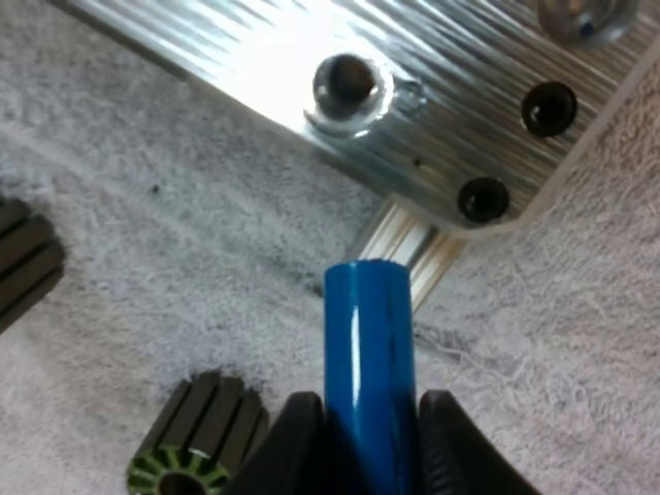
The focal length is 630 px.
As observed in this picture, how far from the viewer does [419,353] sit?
0.727 feet

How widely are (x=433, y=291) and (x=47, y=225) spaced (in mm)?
134

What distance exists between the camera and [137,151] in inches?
8.00

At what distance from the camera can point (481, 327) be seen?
21.4 centimetres

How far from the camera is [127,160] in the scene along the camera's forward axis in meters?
0.205

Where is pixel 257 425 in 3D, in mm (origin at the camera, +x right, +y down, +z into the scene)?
(-30, 63, 235)

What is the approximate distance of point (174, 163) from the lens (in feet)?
0.667

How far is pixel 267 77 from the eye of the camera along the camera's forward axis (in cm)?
12.9

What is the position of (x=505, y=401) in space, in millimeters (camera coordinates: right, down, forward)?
(60, 51, 225)

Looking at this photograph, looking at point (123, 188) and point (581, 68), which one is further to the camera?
point (123, 188)

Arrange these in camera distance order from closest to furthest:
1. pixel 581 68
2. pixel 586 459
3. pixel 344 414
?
pixel 344 414
pixel 581 68
pixel 586 459

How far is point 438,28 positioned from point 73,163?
138mm

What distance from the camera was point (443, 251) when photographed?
179 millimetres

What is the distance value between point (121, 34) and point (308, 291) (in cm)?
10.9

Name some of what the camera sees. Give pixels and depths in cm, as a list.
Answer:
- rail (407, 249): 18.1 cm

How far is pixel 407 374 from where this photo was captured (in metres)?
0.101

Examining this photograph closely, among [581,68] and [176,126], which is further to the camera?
[176,126]

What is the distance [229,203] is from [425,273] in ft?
0.228
